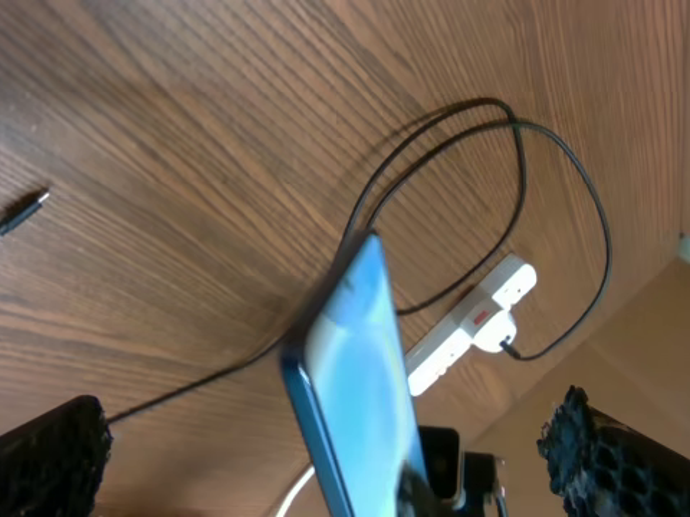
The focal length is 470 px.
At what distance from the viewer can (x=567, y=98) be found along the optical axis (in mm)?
429

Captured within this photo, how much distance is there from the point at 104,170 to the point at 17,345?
13.9cm

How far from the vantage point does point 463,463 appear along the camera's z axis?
0.897 ft

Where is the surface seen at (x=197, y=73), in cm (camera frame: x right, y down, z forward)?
(-8.3, -10.4, 26.1)

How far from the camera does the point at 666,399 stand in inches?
29.10

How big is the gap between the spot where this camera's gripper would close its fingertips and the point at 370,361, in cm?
6.0

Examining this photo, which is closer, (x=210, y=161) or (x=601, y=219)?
(x=210, y=161)

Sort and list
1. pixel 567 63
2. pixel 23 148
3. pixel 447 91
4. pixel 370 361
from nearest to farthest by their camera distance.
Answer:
pixel 370 361
pixel 23 148
pixel 447 91
pixel 567 63

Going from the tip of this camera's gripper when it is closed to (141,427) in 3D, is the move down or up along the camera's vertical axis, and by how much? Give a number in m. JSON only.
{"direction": "down", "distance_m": 0.115}

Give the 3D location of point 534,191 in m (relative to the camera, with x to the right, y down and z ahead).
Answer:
(0.197, -0.070, 0.491)

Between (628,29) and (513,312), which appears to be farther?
(513,312)

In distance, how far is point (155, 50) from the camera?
0.244 meters

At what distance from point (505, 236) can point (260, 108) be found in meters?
0.324

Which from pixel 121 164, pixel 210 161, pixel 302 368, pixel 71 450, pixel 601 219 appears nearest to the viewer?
pixel 71 450

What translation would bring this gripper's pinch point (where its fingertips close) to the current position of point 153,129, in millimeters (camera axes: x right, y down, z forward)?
(-108, -108, 171)

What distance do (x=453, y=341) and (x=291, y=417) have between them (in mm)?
204

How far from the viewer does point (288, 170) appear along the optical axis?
0.327m

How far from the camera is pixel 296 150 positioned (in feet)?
1.054

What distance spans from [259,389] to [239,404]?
0.024m

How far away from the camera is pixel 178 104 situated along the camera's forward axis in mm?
265

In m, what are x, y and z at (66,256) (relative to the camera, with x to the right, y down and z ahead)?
(-0.172, -0.001, 0.285)

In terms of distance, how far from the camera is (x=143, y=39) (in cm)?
23.8

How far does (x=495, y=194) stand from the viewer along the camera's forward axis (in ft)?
1.514

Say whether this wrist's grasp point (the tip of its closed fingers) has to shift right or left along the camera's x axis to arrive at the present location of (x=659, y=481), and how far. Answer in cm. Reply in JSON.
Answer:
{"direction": "right", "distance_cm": 4.9}

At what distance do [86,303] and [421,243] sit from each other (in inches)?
11.29

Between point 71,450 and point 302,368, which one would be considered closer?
point 71,450

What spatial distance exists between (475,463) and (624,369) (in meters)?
0.651
